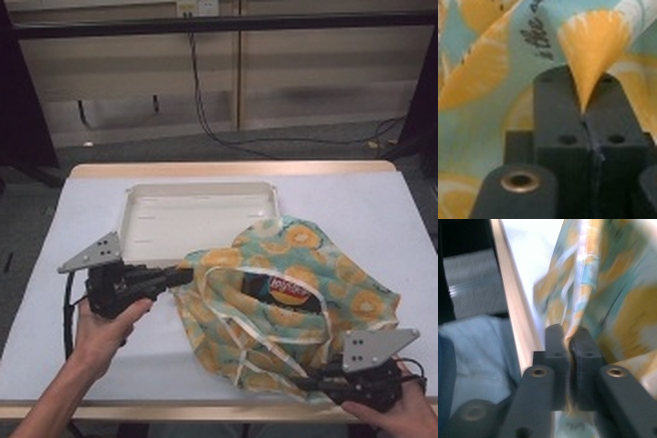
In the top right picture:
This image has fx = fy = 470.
Between the cloth near (577, 20) and the spot at pixel (488, 113), the one that lies farther from the camera is the spot at pixel (488, 113).
Between the spot at pixel (603, 202) and the spot at pixel (508, 46), the one that lies farther from the camera is the spot at pixel (508, 46).
From the cloth near (577, 20) to the spot at pixel (564, 129) it is 3.3 cm.
The estimated depth of the spot at pixel (564, 129) from the camera is 8.8 cm.
